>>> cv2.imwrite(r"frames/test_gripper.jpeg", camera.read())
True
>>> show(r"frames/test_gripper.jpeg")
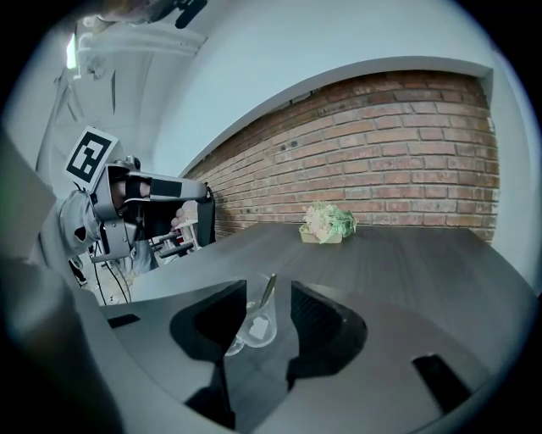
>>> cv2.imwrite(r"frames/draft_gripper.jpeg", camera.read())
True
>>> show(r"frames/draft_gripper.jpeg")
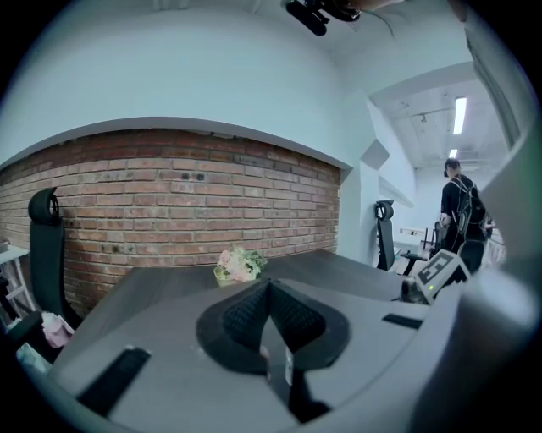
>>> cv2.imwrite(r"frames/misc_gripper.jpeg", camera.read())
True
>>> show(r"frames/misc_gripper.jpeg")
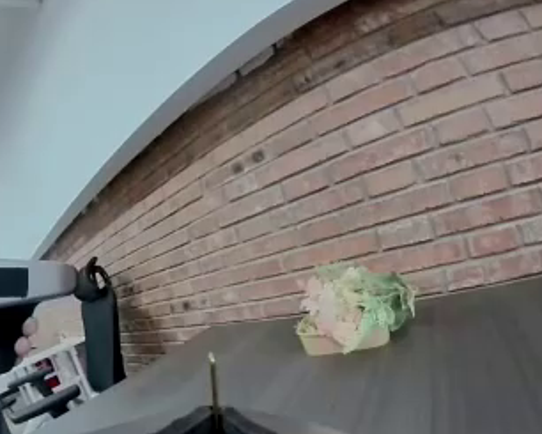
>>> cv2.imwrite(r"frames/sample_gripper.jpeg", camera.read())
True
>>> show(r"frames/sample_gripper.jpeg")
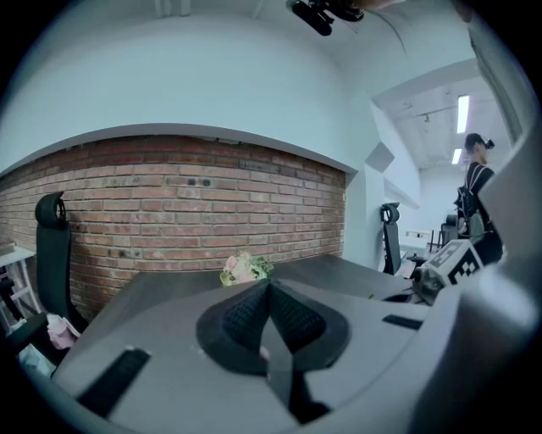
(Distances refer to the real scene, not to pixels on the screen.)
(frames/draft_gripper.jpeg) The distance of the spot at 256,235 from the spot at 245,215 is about 13.4 cm.
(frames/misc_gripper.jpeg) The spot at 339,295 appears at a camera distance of 44.9 cm.
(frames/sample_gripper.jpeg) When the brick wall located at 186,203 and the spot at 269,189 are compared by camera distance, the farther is the spot at 269,189.
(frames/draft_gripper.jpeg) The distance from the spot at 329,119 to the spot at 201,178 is 94.6 cm.
